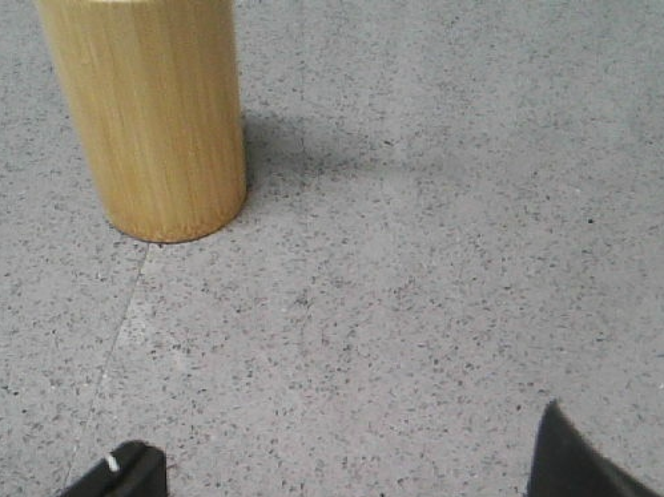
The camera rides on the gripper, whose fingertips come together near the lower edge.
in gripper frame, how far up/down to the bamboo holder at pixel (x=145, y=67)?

Up 6.7 centimeters

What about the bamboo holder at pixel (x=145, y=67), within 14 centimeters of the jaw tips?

No

